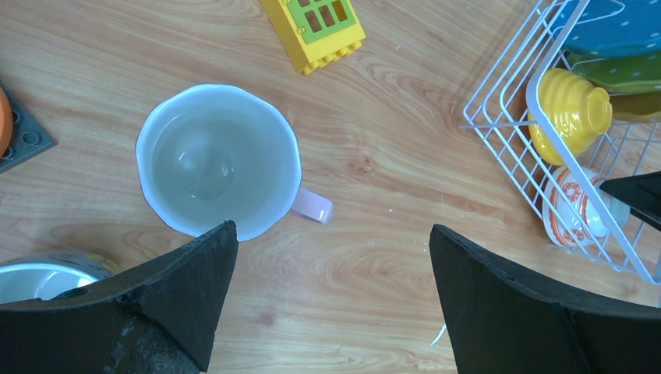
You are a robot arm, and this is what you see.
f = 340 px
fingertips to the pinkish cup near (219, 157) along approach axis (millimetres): 110
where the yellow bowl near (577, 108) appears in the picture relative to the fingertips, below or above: above
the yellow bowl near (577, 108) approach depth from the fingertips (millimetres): 239
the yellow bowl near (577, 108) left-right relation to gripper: right
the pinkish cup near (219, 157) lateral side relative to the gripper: left
